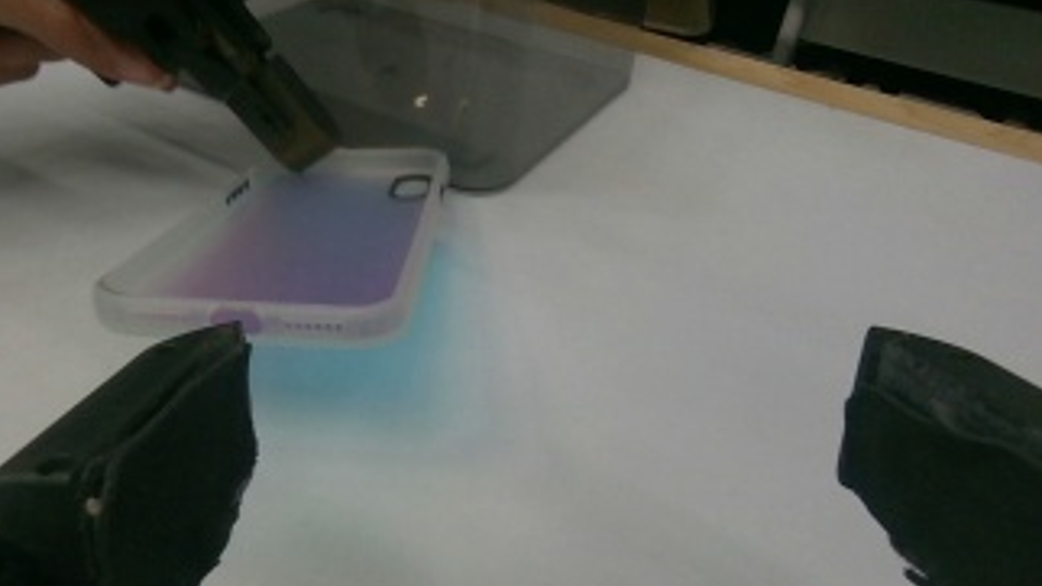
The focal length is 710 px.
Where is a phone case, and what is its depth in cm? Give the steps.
Location: (296, 260)
Edge pixels: (147, 246), (428, 246)
Size in pixels = 428 - 147 = 281 px
Actual size ~ 9.2 cm
Depth = focal length * actual size / size in pixels = 710 * 9.2 / 281 = 23.2 cm
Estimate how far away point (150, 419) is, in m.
0.068
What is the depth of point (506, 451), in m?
0.201
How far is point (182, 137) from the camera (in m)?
0.325
